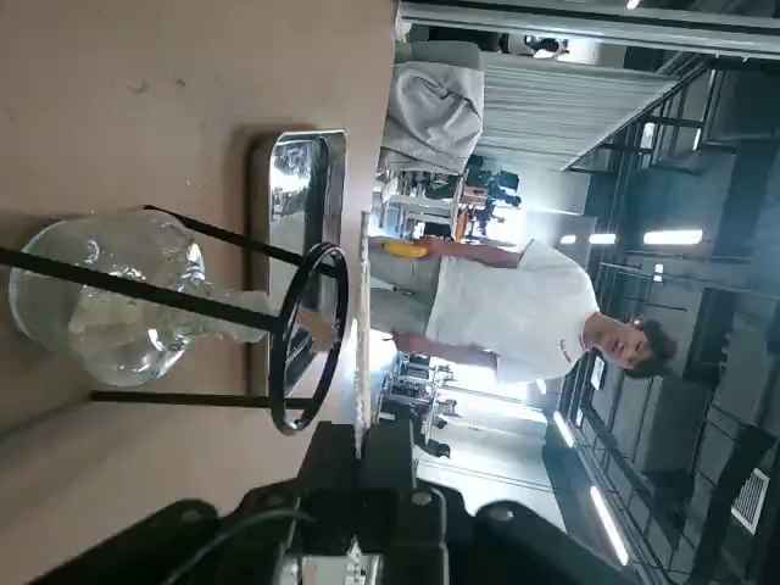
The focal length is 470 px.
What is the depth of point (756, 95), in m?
4.089
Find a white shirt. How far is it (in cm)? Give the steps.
Location: (527, 311)
Edge pixels: (438, 285), (581, 332)
Span in pixels = sqrt((581 - 438)**2 + (332 - 285)**2) = 151 px
Real span ~ 56.3 cm
Depth = focal length * real span / span in pixels = 470 * 56.3 / 151 = 175.2 cm
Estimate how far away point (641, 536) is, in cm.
471.0
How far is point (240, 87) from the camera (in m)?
0.337
